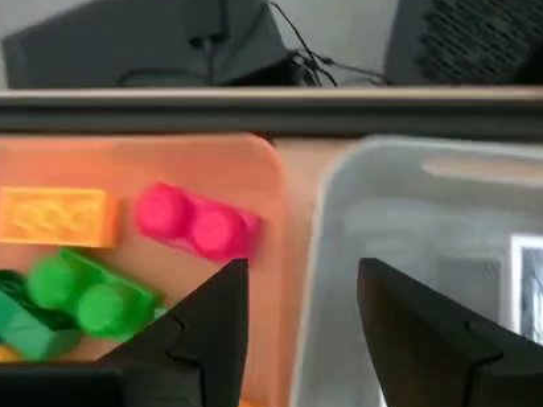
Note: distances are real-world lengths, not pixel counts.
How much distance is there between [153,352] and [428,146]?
0.426 ft

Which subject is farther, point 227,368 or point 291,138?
point 291,138

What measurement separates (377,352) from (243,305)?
31 millimetres

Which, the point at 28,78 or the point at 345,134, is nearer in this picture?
the point at 345,134

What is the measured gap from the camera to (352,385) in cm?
22.2

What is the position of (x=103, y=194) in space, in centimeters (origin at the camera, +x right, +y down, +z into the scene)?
(-9.4, -0.5, 23.6)

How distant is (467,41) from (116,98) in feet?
1.464

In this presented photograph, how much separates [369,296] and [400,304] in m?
0.017

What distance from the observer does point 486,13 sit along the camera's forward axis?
52.1cm

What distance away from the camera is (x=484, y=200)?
0.204m

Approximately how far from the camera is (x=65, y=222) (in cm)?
23.6

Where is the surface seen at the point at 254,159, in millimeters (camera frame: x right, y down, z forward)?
(-8, -21, 200)

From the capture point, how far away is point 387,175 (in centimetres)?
19.2

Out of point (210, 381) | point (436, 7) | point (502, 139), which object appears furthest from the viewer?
point (436, 7)

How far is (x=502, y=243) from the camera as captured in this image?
0.469 feet

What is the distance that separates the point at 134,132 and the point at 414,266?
0.176 meters

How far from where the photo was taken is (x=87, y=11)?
69.8 cm

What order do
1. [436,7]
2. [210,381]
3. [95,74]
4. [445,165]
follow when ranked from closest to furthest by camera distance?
[210,381] < [445,165] < [436,7] < [95,74]

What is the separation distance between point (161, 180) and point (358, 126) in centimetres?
11.6

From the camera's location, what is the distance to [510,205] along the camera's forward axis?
206 mm

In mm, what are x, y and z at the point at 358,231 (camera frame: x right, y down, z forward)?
(47, 15, 231)

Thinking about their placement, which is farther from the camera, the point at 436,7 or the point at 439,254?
the point at 436,7

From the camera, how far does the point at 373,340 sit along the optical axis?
9.4 centimetres
